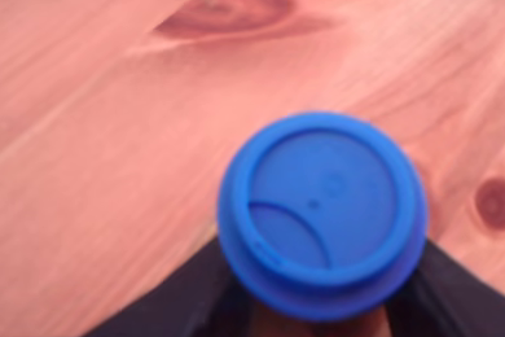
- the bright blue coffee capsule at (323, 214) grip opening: 3 centimetres
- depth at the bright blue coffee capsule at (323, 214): 9 centimetres
